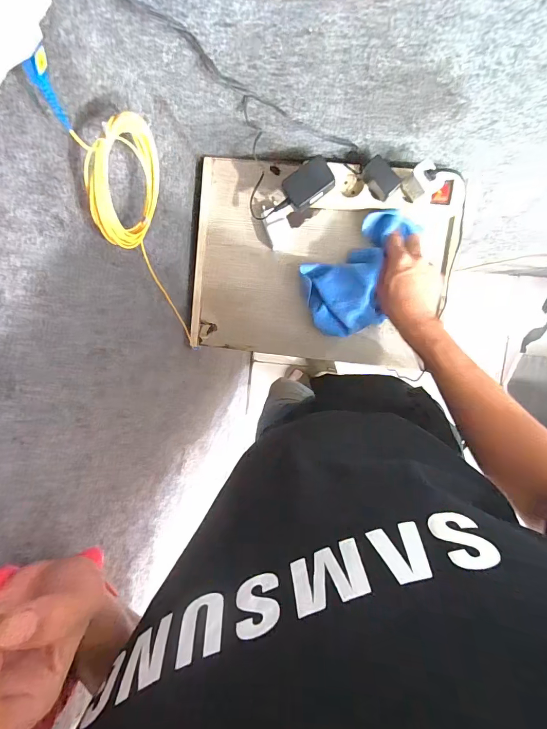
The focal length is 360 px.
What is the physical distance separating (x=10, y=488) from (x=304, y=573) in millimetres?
219

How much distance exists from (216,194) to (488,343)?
1333 mm

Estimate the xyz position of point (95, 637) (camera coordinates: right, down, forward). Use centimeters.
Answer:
(-14.4, 22.1, 29.6)

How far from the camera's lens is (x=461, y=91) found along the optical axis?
14.16 inches

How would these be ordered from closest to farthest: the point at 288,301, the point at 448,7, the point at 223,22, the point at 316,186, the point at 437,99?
the point at 448,7, the point at 223,22, the point at 437,99, the point at 316,186, the point at 288,301

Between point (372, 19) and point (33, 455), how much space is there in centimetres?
43.0

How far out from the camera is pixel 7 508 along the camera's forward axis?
10.47 inches

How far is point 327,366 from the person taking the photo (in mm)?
1454

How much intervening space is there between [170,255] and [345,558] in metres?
0.443

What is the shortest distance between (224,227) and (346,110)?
0.240 meters

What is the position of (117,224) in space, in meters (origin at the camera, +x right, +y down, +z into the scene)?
(-0.132, -0.119, 0.309)

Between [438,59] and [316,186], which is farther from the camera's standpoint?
[316,186]

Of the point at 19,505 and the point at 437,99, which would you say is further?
the point at 437,99

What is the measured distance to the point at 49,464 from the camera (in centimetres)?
30.6

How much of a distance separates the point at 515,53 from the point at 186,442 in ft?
2.211

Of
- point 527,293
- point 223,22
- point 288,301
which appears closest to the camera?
point 223,22

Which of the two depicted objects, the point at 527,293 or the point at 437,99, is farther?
the point at 527,293

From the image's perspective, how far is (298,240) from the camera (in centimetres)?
57.1

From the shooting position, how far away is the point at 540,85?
340mm

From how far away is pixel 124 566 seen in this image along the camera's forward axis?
47.6 centimetres

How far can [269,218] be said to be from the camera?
1.820ft

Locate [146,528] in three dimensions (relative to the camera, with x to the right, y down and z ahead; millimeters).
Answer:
(-187, 241, 537)

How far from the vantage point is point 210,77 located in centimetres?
37.3
